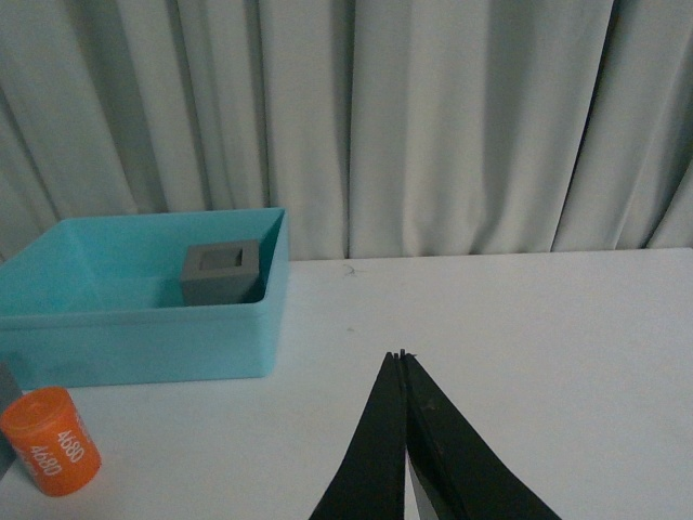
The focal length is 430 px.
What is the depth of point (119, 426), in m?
0.416
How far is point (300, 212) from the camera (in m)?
0.639
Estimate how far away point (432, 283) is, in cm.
61.8
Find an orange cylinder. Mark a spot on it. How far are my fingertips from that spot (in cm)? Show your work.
Where the fingertips would meet: pixel (381, 362), depth ≈ 10.0 cm
Orange cylinder: pixel (49, 440), depth ≈ 32.5 cm
Forward = object depth - fingertip depth = 32.5 - 10.0 = 22.5 cm
Right of the fingertips ≈ -23.5 cm
Down from the fingertips ≈ 11.1 cm
Total distance = sqrt(forward^2 + right^2 + down^2) = sqrt(22.5^2 + (-23.5)^2 + 11.1^2) = 34.4 cm
